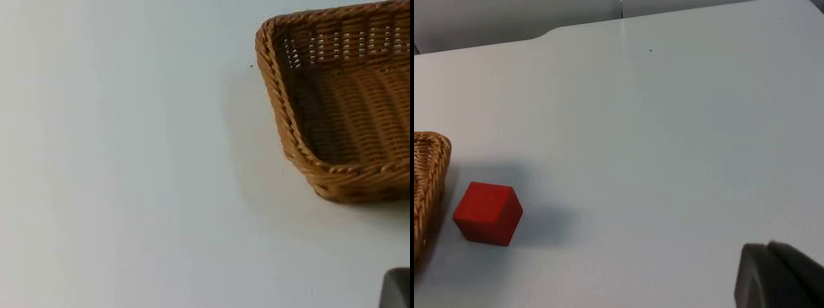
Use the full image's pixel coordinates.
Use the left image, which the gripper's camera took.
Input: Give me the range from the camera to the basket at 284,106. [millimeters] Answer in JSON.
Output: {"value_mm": 472}
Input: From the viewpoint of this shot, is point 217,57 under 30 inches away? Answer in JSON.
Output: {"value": true}
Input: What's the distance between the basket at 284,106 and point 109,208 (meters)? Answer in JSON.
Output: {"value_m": 0.164}
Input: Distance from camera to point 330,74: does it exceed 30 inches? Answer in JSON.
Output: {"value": false}
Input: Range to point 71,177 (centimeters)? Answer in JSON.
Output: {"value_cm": 49.9}
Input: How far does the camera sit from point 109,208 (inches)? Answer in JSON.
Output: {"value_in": 18.7}
